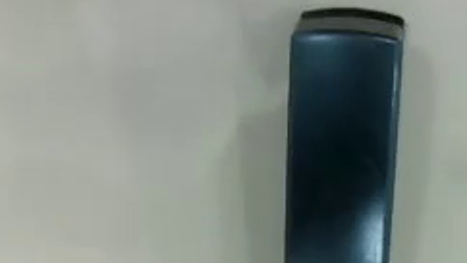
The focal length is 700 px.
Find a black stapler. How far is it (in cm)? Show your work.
Location: (340, 231)
Edges: (287, 204), (393, 210)
Span in the image = √((393 − 287)² + (210 − 204)²) = 106 px
Physical span ≈ 2.8 cm
Depth = focal length × physical span / span in the image = 700 × 2.8 / 106 = 18.5 cm
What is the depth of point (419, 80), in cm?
22.1
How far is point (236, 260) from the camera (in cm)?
23.6
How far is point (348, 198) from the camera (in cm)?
18.0
